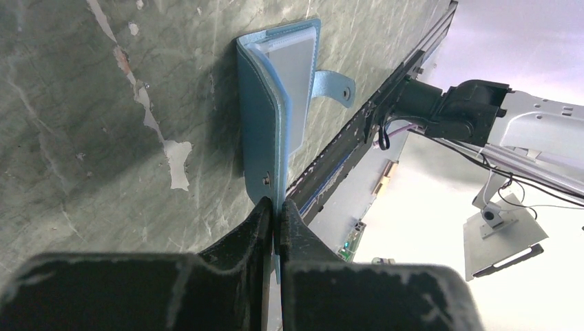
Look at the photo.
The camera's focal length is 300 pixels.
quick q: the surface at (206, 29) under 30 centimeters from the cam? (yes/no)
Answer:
yes
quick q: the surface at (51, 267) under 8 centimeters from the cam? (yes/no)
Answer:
yes
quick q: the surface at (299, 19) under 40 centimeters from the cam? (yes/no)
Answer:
yes
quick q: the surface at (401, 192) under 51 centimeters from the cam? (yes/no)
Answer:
no
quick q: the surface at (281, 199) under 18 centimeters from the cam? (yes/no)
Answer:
yes
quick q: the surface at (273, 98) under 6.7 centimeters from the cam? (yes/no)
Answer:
no
